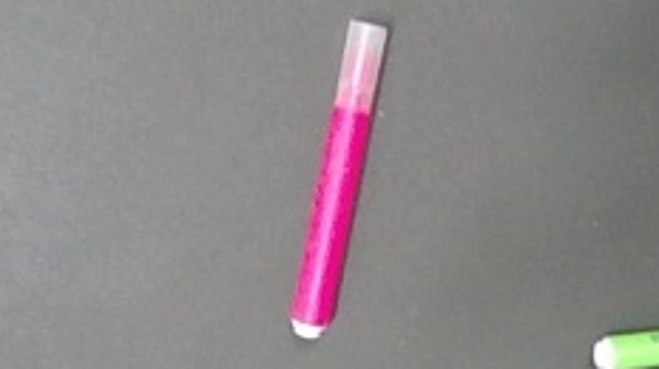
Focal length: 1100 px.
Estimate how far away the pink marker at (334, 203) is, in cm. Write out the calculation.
Actual span ≈ 13.4 cm
Edge pixels: (307, 339), (370, 25)
Span in the image = √((370 - 307)² + (339 - 25)²) = 320 px
Depth = focal length × actual span / span in the image = 1100 × 13.4 / 320 = 46.1 cm
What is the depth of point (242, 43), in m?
0.449
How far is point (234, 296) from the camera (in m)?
0.474
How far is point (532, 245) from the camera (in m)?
0.480
